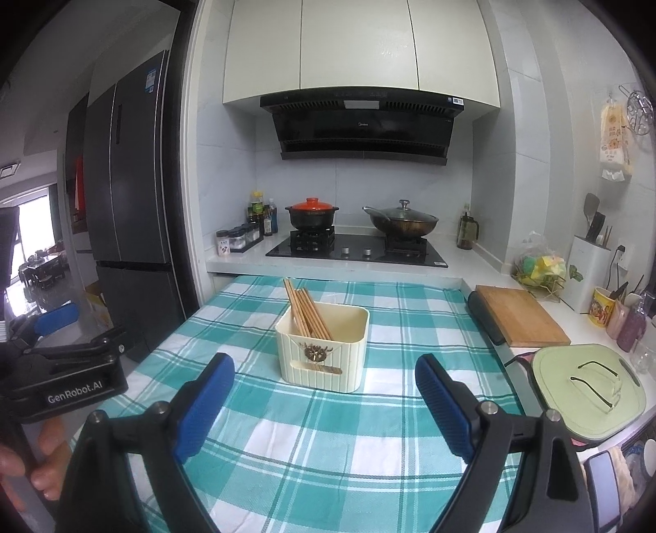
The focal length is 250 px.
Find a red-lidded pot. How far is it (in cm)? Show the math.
Pixel: (310, 215)
Edges: (289, 213), (333, 214)
Apparent size = √((333 - 289)² + (214 - 213)²) = 44 px
True size ≈ 20.2 cm
Depth = focal length × true size / apparent size = 250 × 20.2 / 44 = 114.8 cm
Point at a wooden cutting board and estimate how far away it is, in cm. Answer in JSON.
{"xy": [522, 321], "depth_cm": 49.7}
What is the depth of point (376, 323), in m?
0.678
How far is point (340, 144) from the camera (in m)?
1.154
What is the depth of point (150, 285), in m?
1.049
